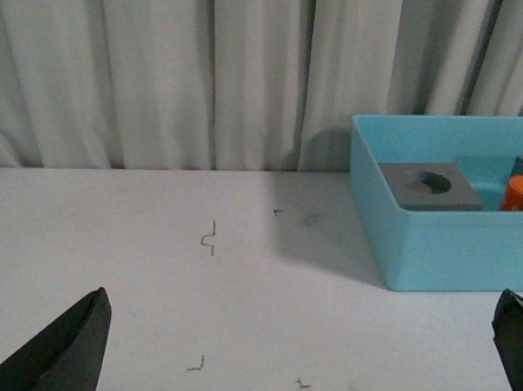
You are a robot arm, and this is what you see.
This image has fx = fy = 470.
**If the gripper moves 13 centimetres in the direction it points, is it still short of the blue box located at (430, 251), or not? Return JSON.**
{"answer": true}

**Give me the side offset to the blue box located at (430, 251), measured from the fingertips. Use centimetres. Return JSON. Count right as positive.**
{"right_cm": 16.3}

